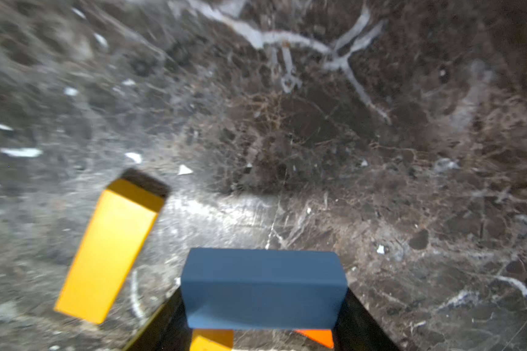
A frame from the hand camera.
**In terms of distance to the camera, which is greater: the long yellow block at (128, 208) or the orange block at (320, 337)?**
the orange block

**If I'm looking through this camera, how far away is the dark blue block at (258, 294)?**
7.5cm

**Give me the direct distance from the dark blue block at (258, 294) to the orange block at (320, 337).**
11.9cm

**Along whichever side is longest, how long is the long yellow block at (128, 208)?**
9.0cm

